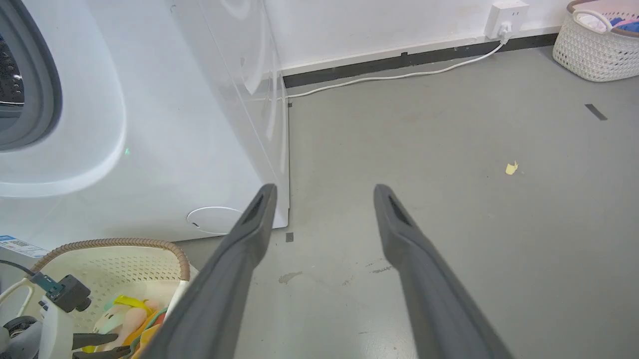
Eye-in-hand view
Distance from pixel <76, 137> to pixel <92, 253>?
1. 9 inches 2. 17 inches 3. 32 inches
1
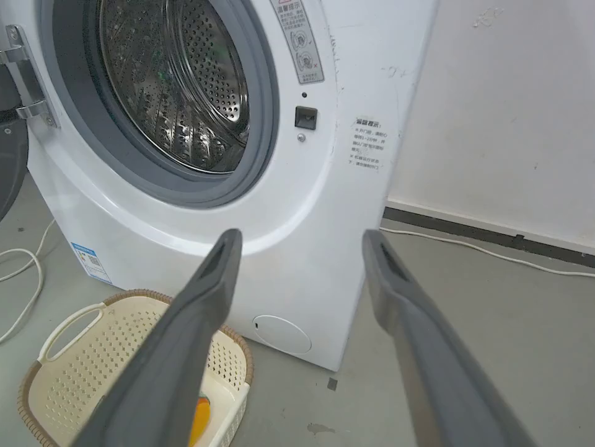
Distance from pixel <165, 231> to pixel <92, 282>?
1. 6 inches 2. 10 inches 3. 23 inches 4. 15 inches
4
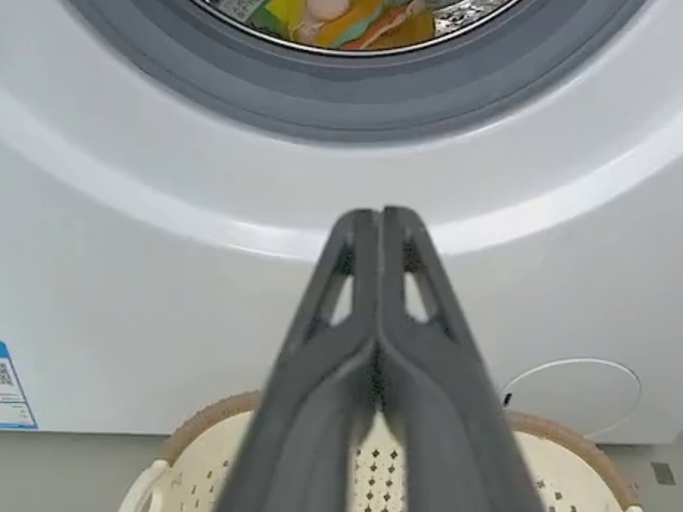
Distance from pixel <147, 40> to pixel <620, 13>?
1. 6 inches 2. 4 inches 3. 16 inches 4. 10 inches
4
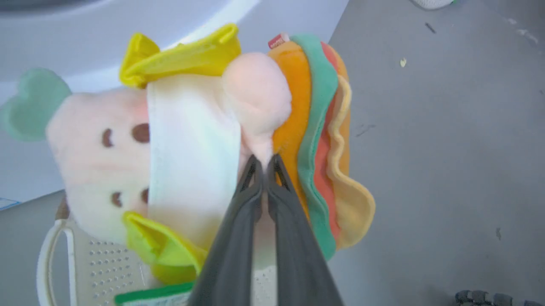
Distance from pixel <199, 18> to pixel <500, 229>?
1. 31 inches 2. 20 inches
1
